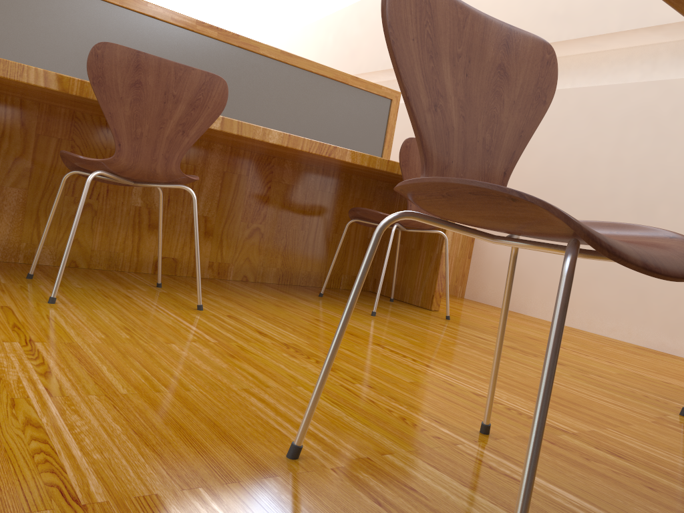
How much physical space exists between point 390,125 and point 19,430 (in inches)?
97.9

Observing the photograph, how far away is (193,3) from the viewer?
25.9ft

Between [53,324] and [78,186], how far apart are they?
0.97m

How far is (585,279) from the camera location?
9.55 feet

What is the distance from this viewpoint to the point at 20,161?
2023 millimetres

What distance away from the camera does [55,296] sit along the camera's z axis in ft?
5.01

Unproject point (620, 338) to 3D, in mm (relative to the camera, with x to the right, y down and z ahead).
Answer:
(1289, 382, 2743)

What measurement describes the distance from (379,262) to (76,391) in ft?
7.04

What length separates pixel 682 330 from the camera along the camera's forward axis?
253 cm

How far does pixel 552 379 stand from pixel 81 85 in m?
1.59

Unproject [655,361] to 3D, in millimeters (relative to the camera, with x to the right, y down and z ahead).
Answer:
(1213, 404, 2290)

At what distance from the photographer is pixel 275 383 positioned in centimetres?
116

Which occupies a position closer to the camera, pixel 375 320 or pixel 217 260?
pixel 375 320

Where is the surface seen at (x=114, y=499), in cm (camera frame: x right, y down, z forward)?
(-24, 26, 63)

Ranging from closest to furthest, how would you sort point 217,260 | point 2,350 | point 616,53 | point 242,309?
1. point 2,350
2. point 242,309
3. point 217,260
4. point 616,53

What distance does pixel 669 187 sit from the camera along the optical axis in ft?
8.64

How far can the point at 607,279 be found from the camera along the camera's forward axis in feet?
9.25

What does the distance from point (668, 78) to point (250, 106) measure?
2036 millimetres

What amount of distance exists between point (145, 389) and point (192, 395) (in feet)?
0.25

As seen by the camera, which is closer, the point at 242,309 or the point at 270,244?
the point at 242,309

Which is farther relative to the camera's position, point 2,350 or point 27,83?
point 27,83

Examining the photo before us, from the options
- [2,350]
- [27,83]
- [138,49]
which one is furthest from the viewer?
[138,49]

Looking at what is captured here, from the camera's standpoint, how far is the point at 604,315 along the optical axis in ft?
9.23
